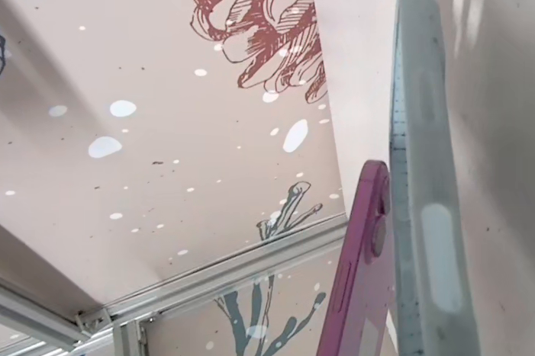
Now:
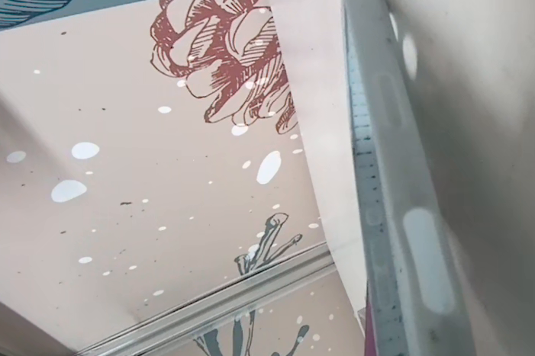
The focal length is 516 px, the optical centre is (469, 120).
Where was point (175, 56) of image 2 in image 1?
[213, 20]
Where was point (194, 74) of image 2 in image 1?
[231, 38]
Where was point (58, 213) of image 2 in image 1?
[93, 169]
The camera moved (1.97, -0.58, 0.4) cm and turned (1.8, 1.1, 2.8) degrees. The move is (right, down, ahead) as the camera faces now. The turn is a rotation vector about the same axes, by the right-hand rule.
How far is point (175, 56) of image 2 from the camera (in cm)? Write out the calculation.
In image 1: (213, 20)
Lens distortion: small, but non-square pixels can throw off triangulation
Depth by eye ≈ 47.4 cm
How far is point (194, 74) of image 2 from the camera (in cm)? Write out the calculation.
In image 1: (231, 38)
Lens distortion: small, but non-square pixels can throw off triangulation
Depth by eye ≈ 50.0 cm
